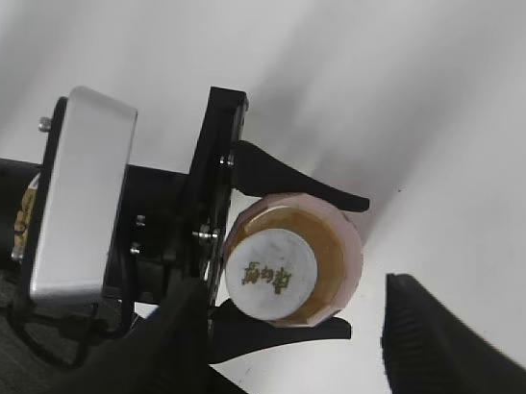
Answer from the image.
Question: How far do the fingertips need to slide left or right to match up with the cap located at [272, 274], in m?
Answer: 0.008m to the left

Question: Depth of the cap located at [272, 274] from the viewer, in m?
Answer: Around 0.160m

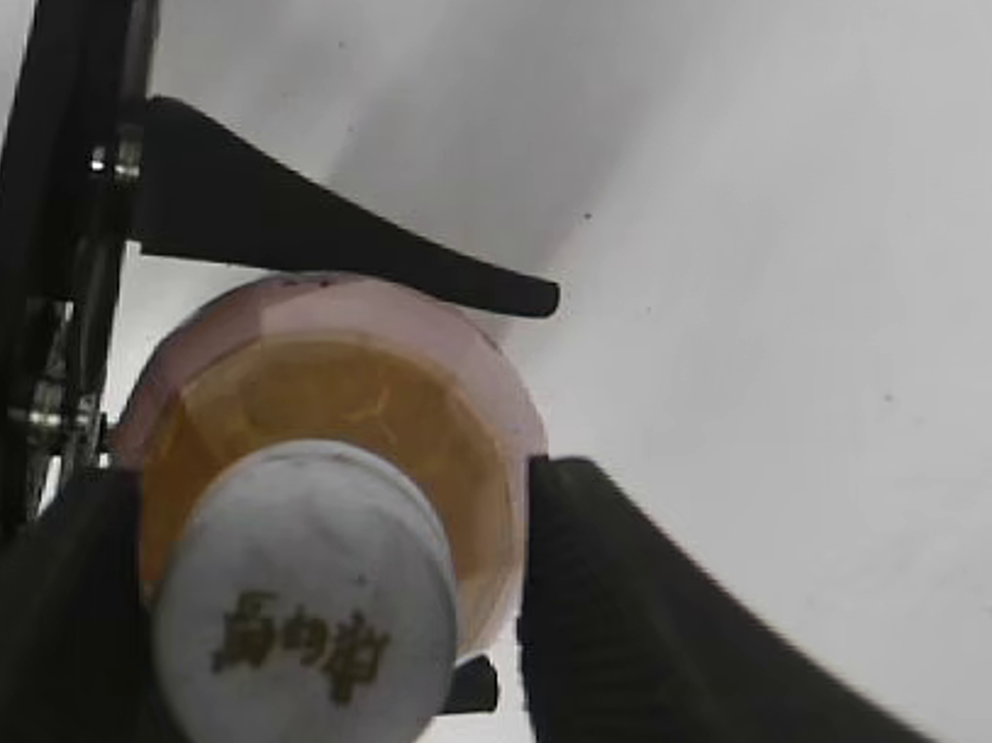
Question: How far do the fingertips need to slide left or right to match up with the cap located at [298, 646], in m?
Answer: 0.003m to the left

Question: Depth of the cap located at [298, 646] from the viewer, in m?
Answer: Around 0.115m

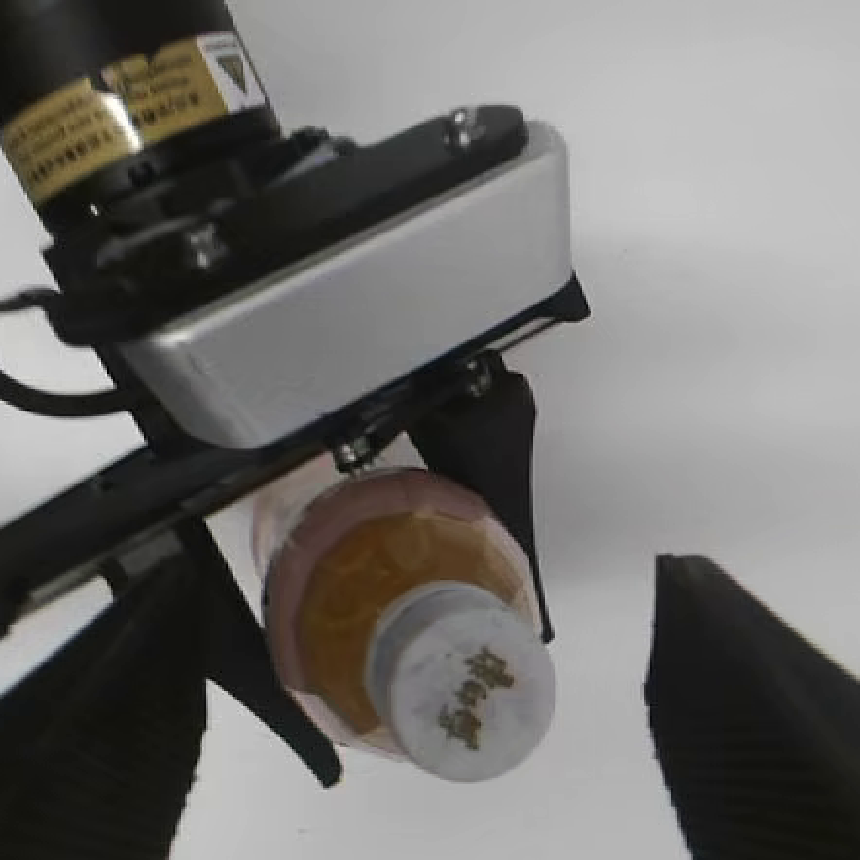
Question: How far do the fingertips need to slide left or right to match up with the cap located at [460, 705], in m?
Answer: 0.005m to the right

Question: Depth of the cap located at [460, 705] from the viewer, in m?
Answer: Around 0.160m

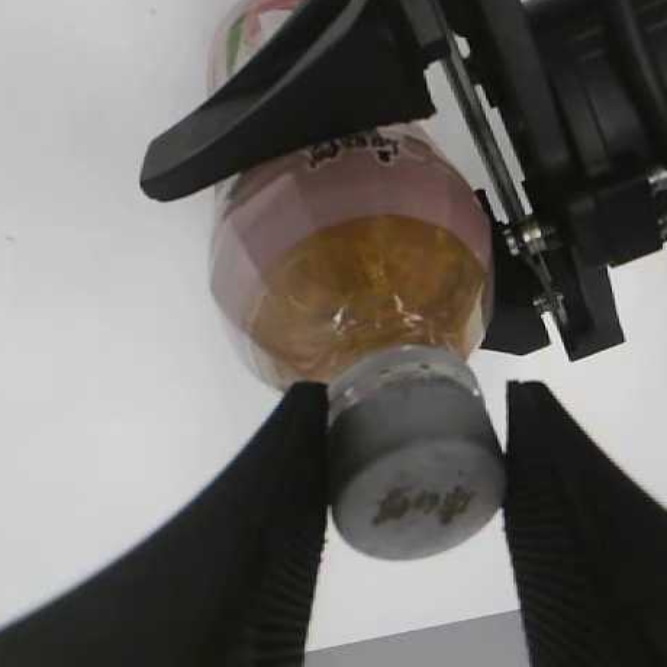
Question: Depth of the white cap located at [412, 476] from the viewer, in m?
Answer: Around 0.110m

